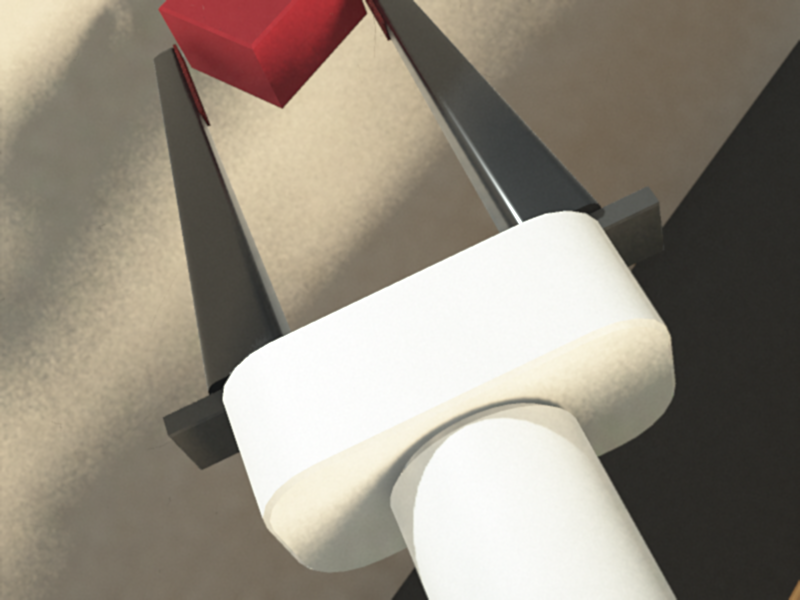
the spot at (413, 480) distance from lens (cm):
23
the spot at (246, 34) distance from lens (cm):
31
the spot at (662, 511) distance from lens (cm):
131
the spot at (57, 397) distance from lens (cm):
46
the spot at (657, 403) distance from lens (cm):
25
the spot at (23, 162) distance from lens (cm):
37
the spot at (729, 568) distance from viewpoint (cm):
128
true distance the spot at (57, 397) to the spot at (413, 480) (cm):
28
